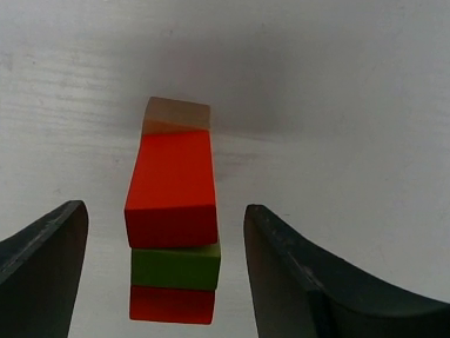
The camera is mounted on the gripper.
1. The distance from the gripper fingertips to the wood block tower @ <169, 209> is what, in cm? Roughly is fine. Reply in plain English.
Straight-line range from the fingertips to the wood block tower @ <169, 209>: 3 cm.
